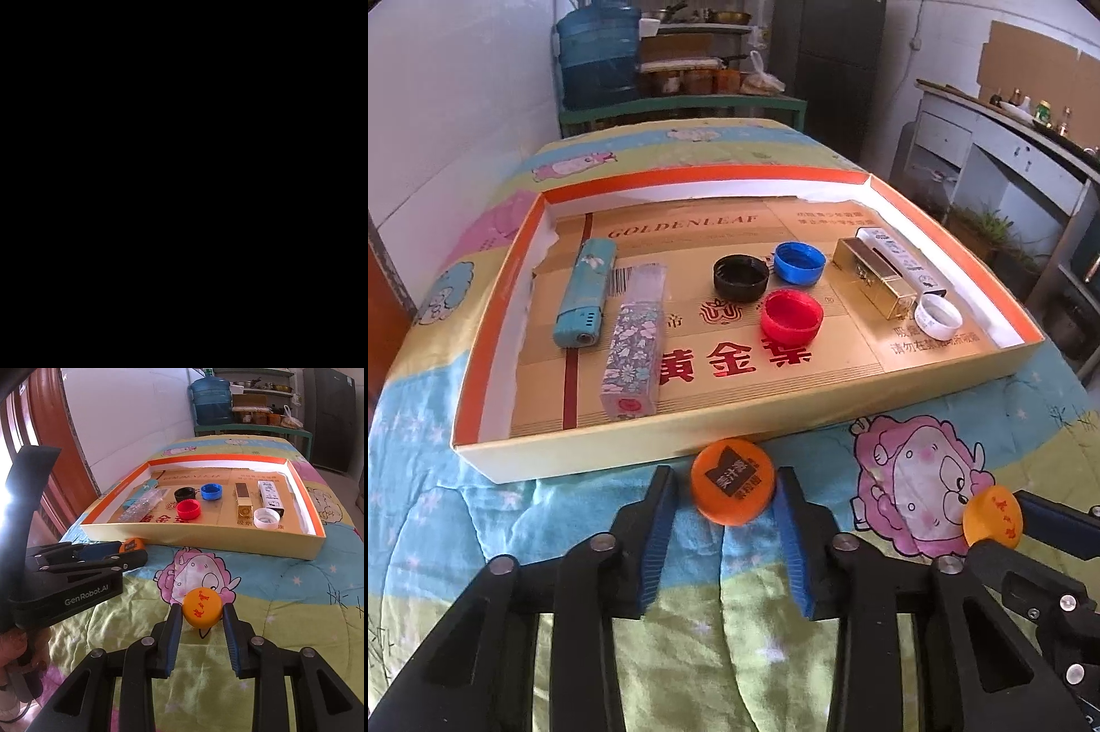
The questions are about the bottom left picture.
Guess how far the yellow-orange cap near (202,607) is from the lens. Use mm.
118 mm
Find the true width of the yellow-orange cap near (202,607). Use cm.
3.0 cm
